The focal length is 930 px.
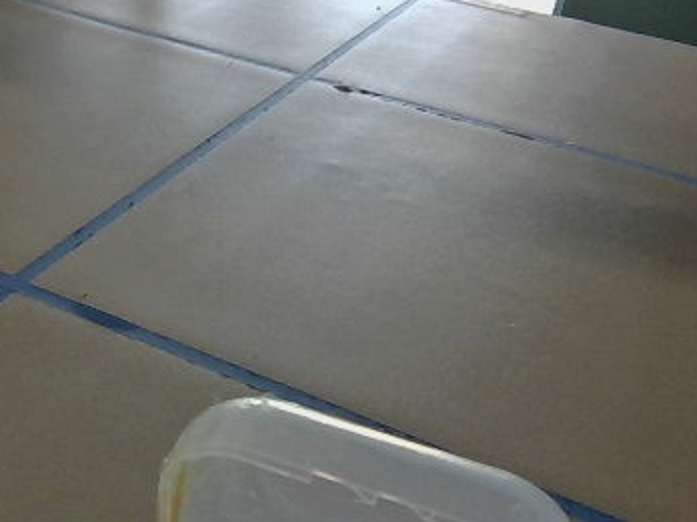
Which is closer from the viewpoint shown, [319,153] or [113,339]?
[113,339]

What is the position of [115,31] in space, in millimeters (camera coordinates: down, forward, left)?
(-218, 855, 220)

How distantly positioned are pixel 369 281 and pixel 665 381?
0.540 feet

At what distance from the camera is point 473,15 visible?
1074 millimetres

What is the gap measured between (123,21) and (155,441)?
0.585m

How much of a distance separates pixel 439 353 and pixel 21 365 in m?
0.211

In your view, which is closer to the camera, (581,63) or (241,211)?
(241,211)

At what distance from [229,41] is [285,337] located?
46.8cm

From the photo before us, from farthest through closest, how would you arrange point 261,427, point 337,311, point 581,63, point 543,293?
point 581,63, point 543,293, point 337,311, point 261,427

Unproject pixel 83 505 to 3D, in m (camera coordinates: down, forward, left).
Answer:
(0.097, 0.367, 0.105)

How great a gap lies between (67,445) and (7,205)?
0.703ft

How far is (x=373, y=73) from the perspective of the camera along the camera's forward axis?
2.793 feet

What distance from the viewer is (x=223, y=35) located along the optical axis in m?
0.887

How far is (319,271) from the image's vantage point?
1.788 ft

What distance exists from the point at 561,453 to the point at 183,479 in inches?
10.20

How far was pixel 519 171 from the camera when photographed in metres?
0.714

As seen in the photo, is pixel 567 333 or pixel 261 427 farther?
pixel 567 333

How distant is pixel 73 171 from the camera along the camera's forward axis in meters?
0.603

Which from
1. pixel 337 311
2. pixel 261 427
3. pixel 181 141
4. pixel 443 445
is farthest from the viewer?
pixel 181 141

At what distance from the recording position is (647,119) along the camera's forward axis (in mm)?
851

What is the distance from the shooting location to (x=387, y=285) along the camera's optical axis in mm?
544

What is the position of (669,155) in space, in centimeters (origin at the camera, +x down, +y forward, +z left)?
(-8.8, 78.7, -26.1)

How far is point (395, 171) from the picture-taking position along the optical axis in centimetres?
68.0
